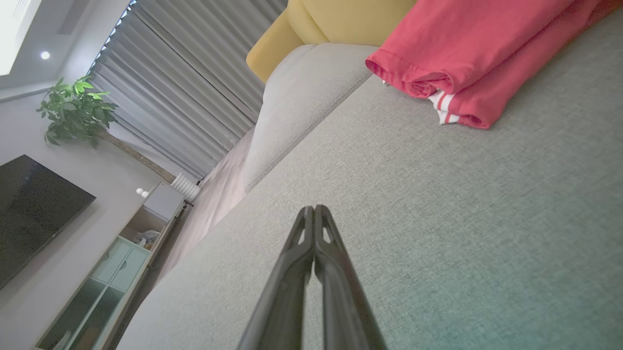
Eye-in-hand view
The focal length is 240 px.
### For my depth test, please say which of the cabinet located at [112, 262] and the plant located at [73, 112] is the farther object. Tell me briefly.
The plant sits farther back.

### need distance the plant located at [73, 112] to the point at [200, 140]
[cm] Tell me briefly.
My estimate is 152.3 centimeters.

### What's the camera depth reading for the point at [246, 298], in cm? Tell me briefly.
Maybe 23.8 centimeters.

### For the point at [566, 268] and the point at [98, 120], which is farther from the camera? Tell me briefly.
Looks like the point at [98, 120].

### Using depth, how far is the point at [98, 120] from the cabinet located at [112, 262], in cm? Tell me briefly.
Best guess: 191.1 centimeters.

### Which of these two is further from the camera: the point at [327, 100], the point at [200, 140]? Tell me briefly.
Looks like the point at [200, 140].

